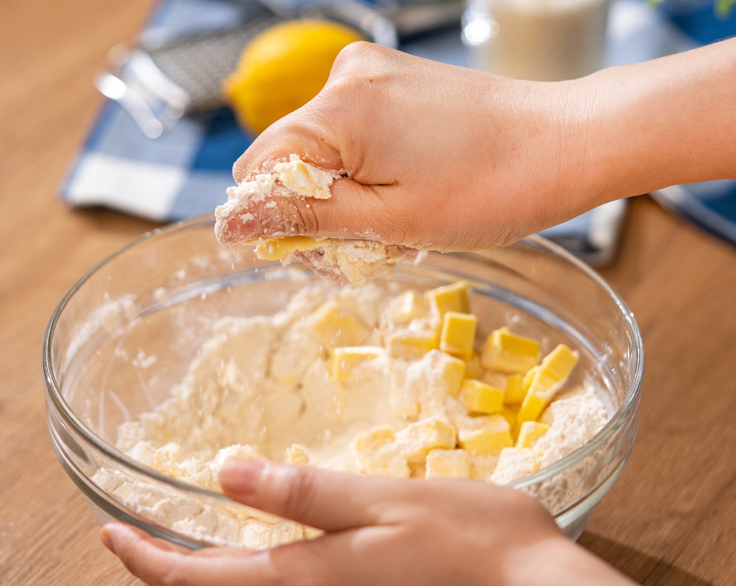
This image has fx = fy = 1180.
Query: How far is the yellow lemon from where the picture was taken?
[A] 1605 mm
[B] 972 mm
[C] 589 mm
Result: C
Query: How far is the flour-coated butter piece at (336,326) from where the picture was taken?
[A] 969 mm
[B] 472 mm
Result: B
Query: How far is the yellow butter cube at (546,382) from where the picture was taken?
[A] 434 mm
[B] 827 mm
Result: A
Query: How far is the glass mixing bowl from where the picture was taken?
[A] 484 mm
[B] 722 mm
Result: A
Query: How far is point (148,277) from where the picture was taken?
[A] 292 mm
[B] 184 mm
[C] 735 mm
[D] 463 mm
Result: D
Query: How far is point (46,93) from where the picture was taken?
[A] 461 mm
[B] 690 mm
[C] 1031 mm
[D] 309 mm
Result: B
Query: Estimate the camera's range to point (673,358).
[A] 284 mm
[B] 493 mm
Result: B
